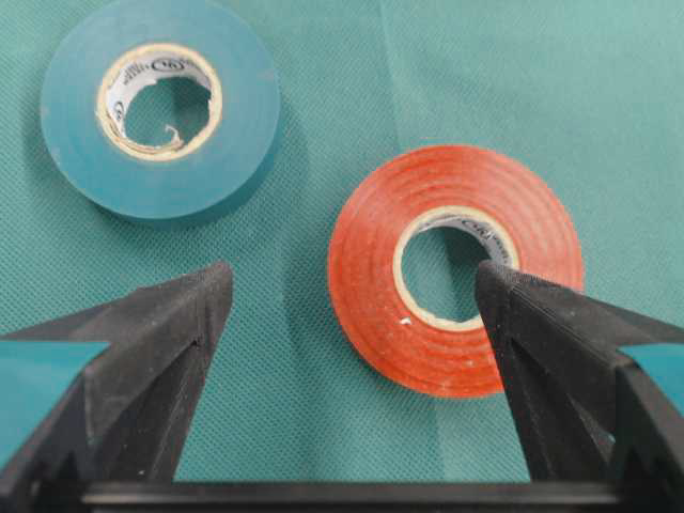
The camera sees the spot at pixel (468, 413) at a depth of 0.20 metres.
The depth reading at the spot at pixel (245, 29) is 0.20 metres.
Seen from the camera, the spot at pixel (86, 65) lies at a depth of 0.20 metres.
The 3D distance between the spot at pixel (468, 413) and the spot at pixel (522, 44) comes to 0.12 metres.
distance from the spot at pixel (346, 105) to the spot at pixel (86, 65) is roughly 0.08 metres
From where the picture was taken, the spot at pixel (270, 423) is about 0.20 metres away.
